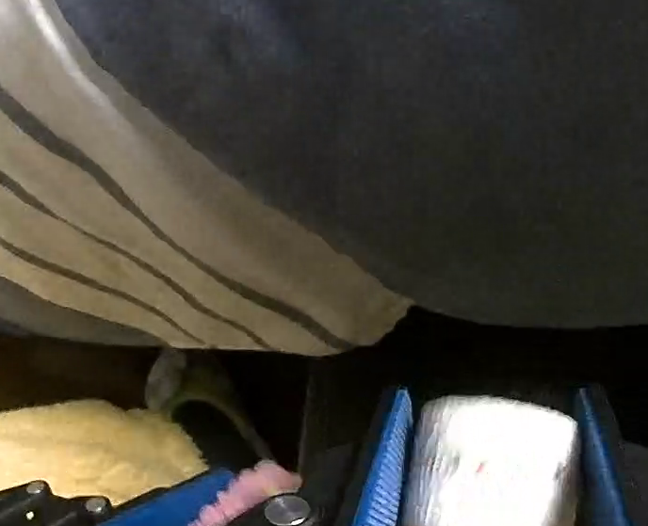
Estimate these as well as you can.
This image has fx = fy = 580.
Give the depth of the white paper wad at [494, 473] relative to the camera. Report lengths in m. approximately 0.092 meters
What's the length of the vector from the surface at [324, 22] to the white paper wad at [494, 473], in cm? approximately 8.3 centimeters
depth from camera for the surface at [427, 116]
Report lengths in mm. approximately 109 millimeters
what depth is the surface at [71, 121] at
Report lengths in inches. approximately 5.4 inches
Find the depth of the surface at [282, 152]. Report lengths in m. approximately 0.133 meters
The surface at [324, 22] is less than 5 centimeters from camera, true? no
